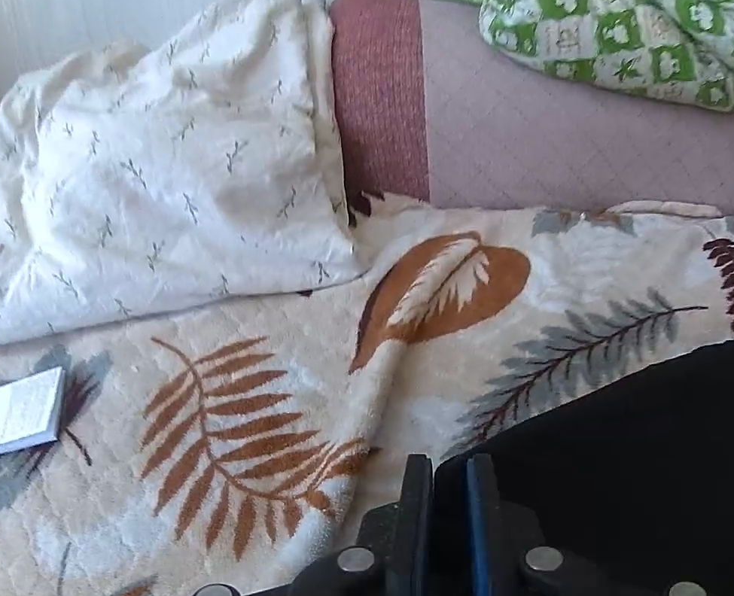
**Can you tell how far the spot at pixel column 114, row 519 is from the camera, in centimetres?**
21.6 cm

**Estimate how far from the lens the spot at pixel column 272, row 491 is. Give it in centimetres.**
22.8 cm

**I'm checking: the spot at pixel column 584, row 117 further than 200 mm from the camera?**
Yep

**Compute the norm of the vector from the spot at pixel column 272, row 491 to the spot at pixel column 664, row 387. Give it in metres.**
0.197 m

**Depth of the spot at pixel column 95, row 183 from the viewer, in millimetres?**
297 mm

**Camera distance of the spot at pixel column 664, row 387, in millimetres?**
152 mm

